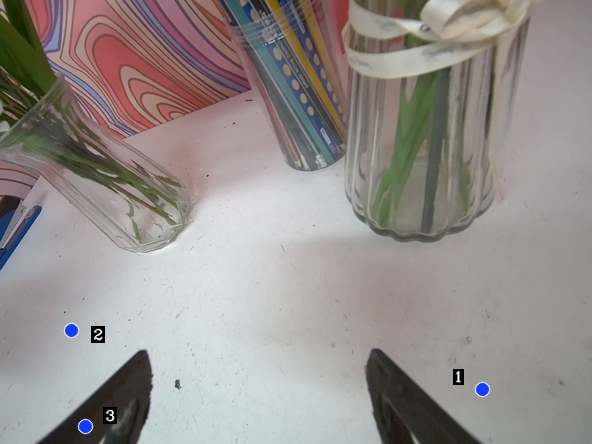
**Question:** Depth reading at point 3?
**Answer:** 55 mm

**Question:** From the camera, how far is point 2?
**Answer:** 289 mm

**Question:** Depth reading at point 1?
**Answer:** 166 mm

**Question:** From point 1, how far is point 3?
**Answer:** 201 mm

